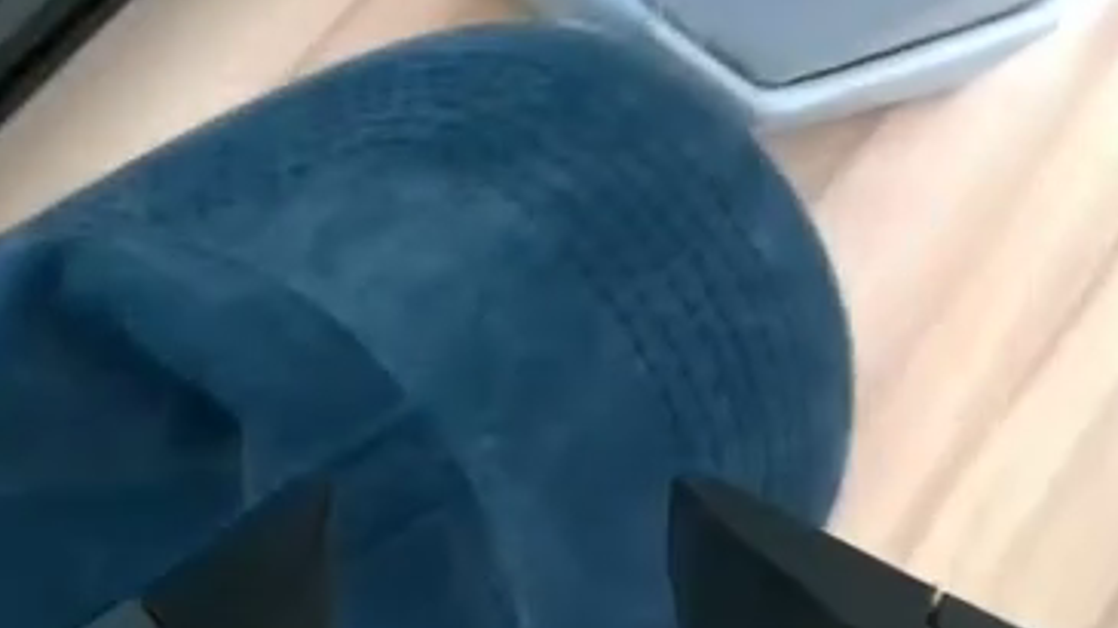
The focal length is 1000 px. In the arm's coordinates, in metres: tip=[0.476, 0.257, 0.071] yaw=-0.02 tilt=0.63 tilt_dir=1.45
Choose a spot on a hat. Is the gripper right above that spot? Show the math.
Hat: at (442, 222)
Where the gripper would land: (492, 537)
Offset right in the image ≈ -0.006 m
Offset up in the image ≈ 0.042 m
Image right, in the arm's axes = (cos(yaw), sin(yaw)) = (cos(-0.02), sin(-0.02)) = (1.000, -0.020)
Image up, in the arm's axes = (-sin(yaw), cos(yaw)) = (0.020, 1.000)
Move = offset right * image right + offset up * image up = -0.006 * (1.000, -0.020) + 0.042 * (0.020, 1.000) = (-0.005, 0.042) m
Goal = tip + move = (0.476, 0.257) + (-0.005, 0.042) = (0.471, 0.299) m
Length of the move = sqrt((-0.005)^2 + 0.042^2) = 0.042 m
Lined up (within 0.02 m)? 0.042 >= 0.02, so no
